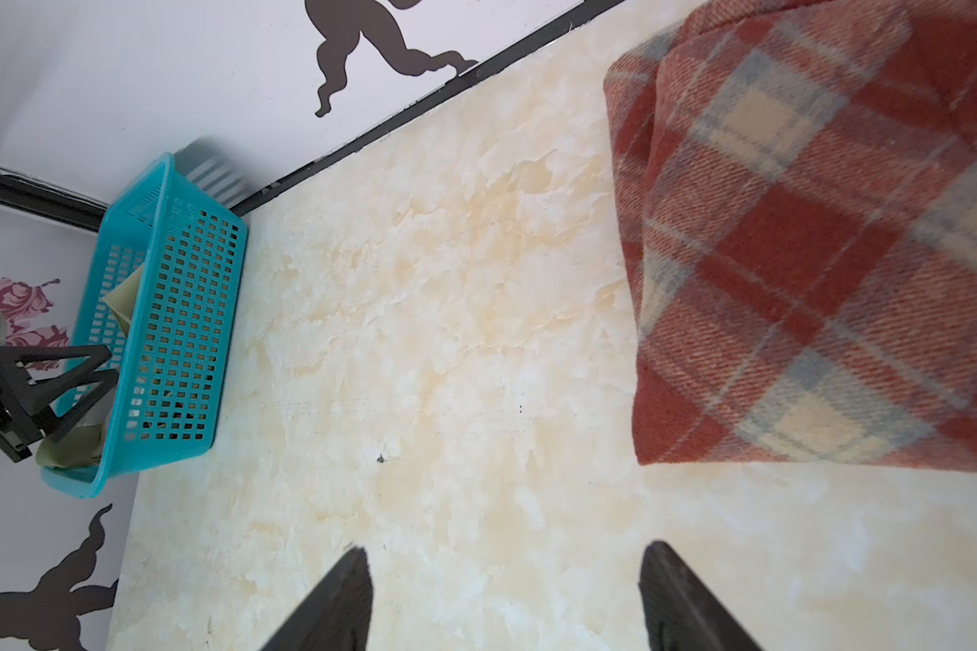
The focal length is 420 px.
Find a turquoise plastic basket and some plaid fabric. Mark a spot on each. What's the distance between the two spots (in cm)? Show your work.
Turquoise plastic basket: pixel (167, 228), depth ≈ 46.7 cm
Plaid fabric: pixel (868, 133), depth ≈ 17.0 cm
Difference across the image ≈ 52.3 cm
Depth difference = 46.7 − 17.0 = 29.7 cm
Total distance = √(difference across the image² + depth difference²) = √(52.3² + 29.7²) = 60.1 cm
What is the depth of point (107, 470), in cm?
40.0
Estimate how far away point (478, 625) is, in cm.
26.3
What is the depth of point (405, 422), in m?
0.336
